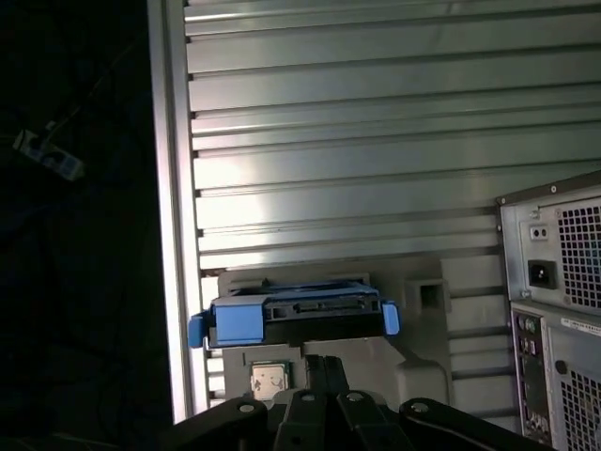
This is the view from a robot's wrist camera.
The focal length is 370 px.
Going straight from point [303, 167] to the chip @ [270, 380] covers 8.1 inches.
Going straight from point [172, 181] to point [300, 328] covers 9.1 inches.
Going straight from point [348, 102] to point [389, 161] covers 2.8 inches.
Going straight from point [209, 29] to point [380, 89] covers 7.3 inches.
